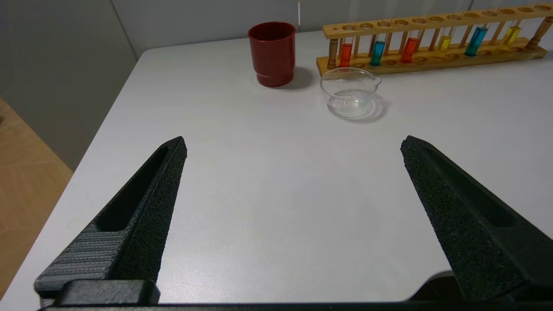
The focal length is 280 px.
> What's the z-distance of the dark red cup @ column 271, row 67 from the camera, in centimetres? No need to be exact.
about 48 centimetres
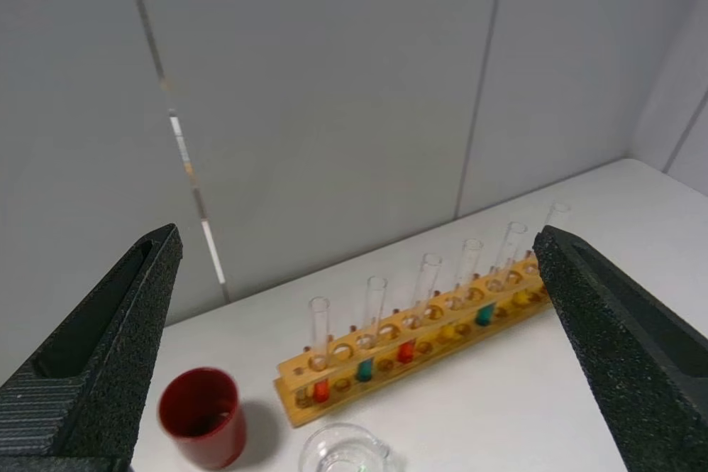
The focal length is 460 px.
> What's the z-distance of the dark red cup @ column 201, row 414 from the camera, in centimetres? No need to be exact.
about 52 centimetres
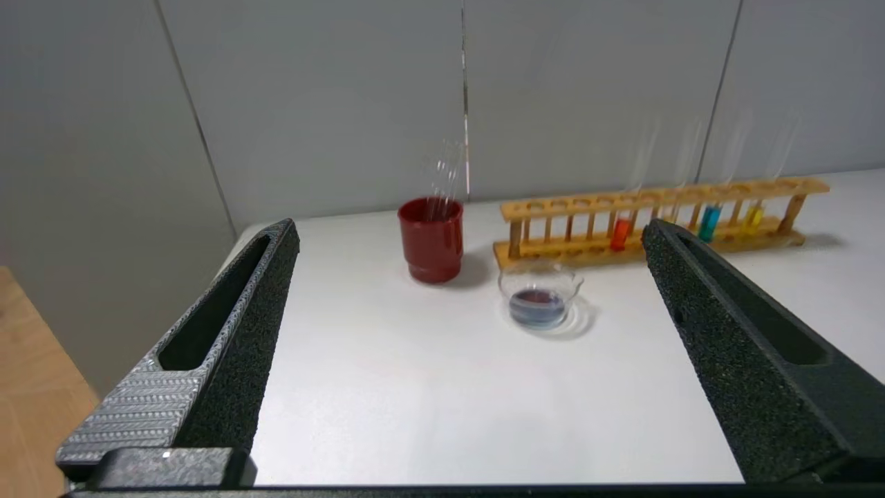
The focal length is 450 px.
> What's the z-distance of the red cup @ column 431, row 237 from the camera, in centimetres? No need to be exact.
about 53 centimetres
